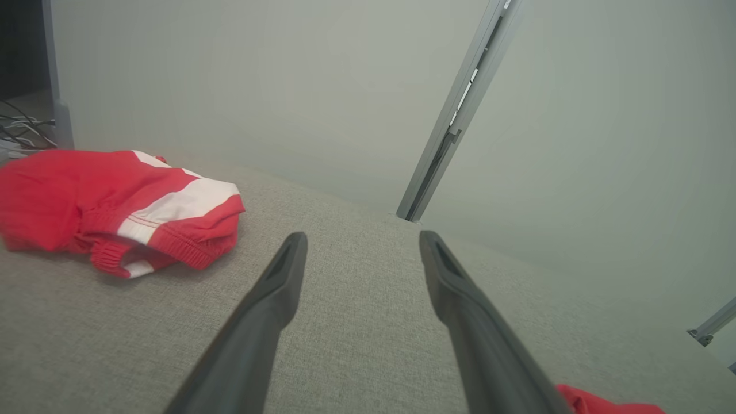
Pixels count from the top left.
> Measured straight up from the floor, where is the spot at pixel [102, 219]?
Relative to the floor, the height of the spot at pixel [102, 219] is 43 millimetres.
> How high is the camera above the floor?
The camera is 194 millimetres above the floor.
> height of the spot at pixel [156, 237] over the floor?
Measured up from the floor, the spot at pixel [156, 237] is at 41 millimetres.
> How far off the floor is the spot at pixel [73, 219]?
Measured up from the floor, the spot at pixel [73, 219] is at 25 millimetres.
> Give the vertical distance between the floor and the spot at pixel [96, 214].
Measured up from the floor, the spot at pixel [96, 214] is at 43 millimetres.
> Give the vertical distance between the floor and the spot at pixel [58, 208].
Relative to the floor, the height of the spot at pixel [58, 208] is 25 millimetres.
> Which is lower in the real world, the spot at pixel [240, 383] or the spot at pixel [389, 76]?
The one that's lower is the spot at pixel [240, 383].
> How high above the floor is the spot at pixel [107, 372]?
The spot at pixel [107, 372] is 0 millimetres above the floor.
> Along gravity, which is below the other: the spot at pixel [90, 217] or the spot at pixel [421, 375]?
Of the spot at pixel [90, 217] and the spot at pixel [421, 375], the spot at pixel [421, 375] is lower.
